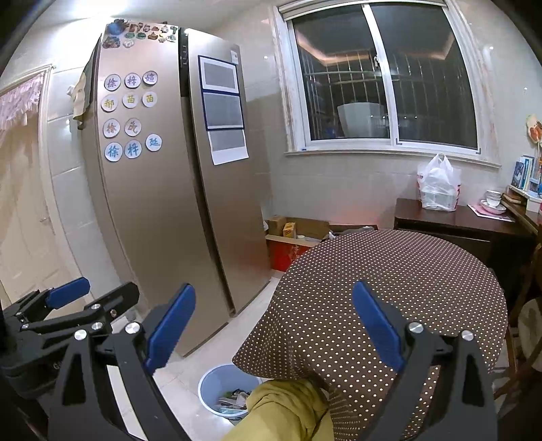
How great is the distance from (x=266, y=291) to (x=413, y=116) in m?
1.661

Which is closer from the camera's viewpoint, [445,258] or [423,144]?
[445,258]

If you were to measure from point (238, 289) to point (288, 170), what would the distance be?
3.200 ft

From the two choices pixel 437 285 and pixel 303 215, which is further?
pixel 303 215

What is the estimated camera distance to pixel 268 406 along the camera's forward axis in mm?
350

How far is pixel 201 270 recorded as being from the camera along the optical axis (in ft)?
3.381

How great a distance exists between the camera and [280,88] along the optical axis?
1.357 m

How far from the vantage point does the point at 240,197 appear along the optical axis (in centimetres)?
121.6

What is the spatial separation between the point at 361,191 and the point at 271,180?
29.54 inches

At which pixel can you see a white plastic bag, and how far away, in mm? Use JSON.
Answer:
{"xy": [437, 187], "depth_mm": 872}

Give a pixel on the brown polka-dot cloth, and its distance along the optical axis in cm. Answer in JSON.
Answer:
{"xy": [390, 288], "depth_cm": 37.9}

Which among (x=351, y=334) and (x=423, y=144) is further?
(x=423, y=144)

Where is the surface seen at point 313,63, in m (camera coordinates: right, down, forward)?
(0.332, -1.331, 1.290)

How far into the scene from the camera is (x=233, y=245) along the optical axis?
121.6 cm

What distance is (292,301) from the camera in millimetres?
398

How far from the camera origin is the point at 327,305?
374 millimetres

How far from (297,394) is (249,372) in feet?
0.421

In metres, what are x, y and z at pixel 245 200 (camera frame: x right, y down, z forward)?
(-0.161, -0.162, 1.259)

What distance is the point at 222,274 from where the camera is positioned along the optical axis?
1179 millimetres

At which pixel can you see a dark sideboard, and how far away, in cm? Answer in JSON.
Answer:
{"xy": [451, 224], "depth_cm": 73.3}
